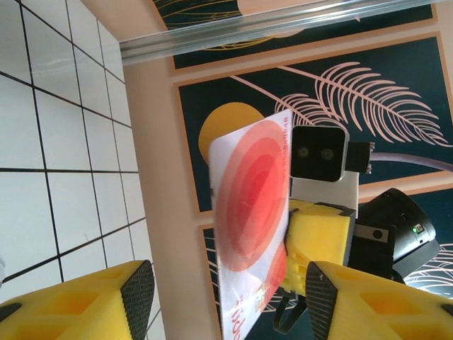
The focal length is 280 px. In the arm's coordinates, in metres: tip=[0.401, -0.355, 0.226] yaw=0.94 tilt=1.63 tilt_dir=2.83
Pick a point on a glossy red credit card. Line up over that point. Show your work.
Glossy red credit card: pixel (251, 219)
Going straight down, the gripper lands at: (229, 273)
Gap right in the image ≈ -0.014 m, after correcting for the viewing angle (in raw pixels, the point is right of the landing spot)
Gap up in the image ≈ 0.009 m
Image right, in the arm's axes = (cos(yaw), sin(yaw)) = (cos(0.94), sin(0.94)) = (0.590, 0.808)
Image up, in the arm's axes = (-sin(yaw), cos(yaw)) = (-0.808, 0.590)
Move = gap right · image right + gap up · image up = -0.014 · (0.590, 0.808) + 0.009 · (-0.808, 0.590) = (-0.016, -0.006) m
Target = tip + move = (0.401, -0.355) + (-0.016, -0.006) = (0.385, -0.361) m
Distance to move = √((-0.016)² + (-0.006)²) = 0.017 m
Lined up before moving (within 0.02 m)? 0.017 < 0.02, so yes
